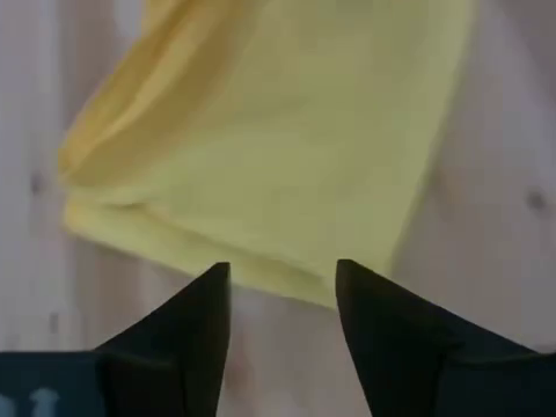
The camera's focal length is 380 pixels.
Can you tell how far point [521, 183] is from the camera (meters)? Measured from the camera, point [521, 183] is 0.145 meters away.
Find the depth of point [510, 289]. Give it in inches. The camera is separated from point [510, 289] by 5.4 inches.
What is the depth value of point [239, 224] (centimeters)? In camera coordinates, point [239, 224] has a depth of 15.7 centimeters.
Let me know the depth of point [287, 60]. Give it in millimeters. The range from the camera to point [287, 60] is 170 millimeters.
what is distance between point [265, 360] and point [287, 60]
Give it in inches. Taking depth into account, point [265, 360] and point [287, 60] are 5.1 inches apart.
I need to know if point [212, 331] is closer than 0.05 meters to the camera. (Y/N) N
